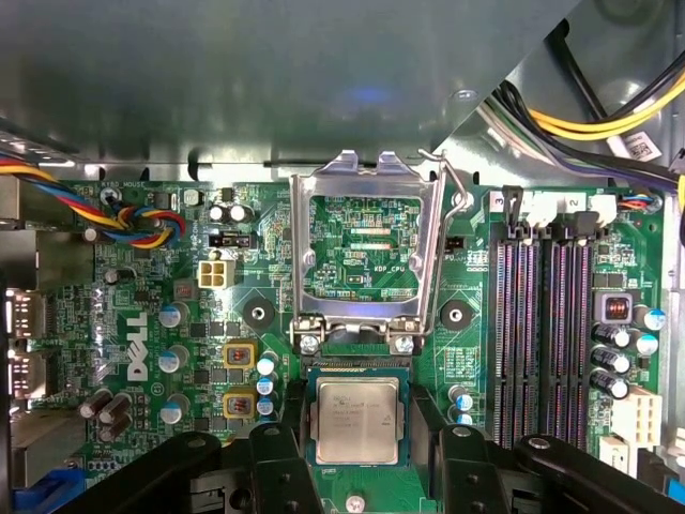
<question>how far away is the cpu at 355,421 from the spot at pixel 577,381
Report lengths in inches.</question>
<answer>From the spot at pixel 577,381 to the cpu at 355,421 it is 3 in.</answer>
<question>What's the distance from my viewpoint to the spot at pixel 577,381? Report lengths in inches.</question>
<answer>The spot at pixel 577,381 sits 6 in from the camera.</answer>
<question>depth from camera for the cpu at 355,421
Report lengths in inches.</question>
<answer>The cpu at 355,421 sits 6 in from the camera.</answer>
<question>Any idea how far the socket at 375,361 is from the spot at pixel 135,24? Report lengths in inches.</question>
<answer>The vector from the socket at 375,361 to the spot at pixel 135,24 has a length of 5 in.</answer>
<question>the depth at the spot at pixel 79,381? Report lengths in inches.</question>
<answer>From the viewpoint of this photo, the spot at pixel 79,381 is 6 in away.</answer>
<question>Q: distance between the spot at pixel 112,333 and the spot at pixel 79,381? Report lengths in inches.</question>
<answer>The actual distance between the spot at pixel 112,333 and the spot at pixel 79,381 is close to 1 in.</answer>
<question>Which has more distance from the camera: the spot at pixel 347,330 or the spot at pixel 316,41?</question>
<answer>Ranking the spot at pixel 316,41 and the spot at pixel 347,330 by depth, the farther comes out as the spot at pixel 347,330.</answer>
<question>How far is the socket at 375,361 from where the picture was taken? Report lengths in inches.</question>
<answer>The z-distance from the camera to the socket at 375,361 is 6 in.</answer>
